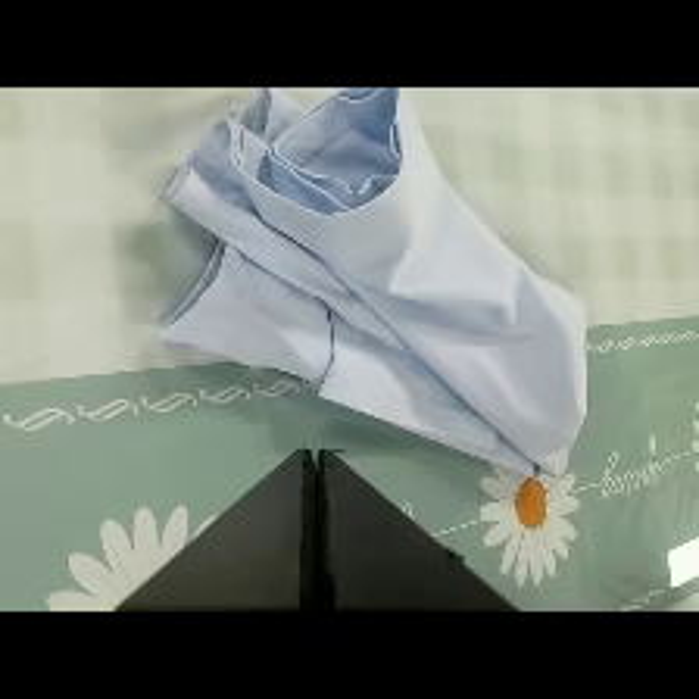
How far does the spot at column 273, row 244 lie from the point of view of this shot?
About 44.0 centimetres.
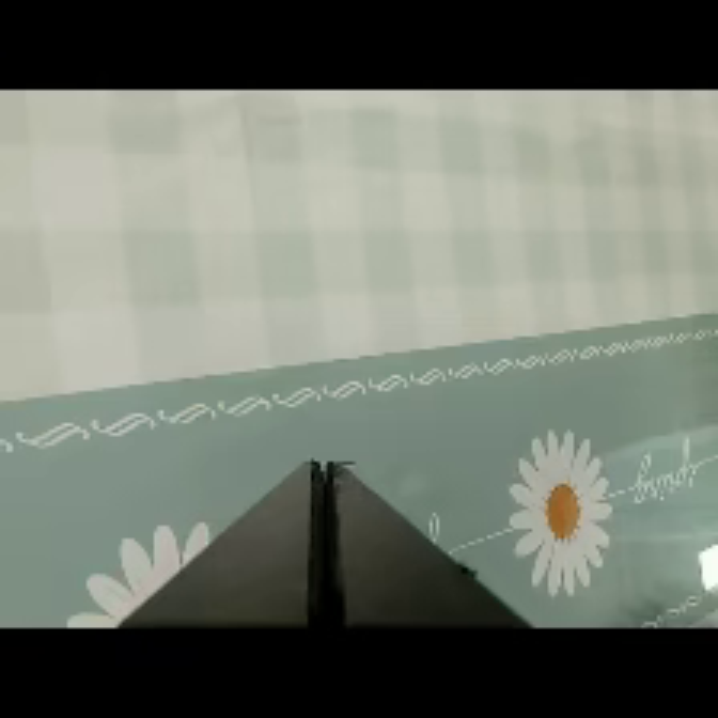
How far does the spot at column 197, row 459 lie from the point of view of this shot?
About 39.7 centimetres.
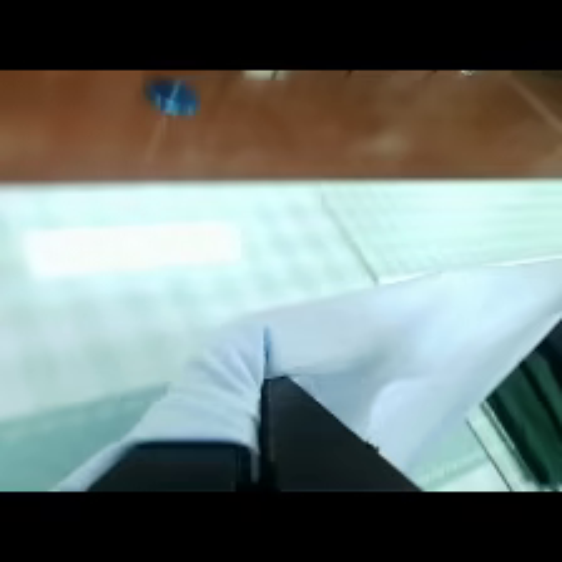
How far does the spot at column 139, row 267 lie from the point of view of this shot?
About 85.9 centimetres.
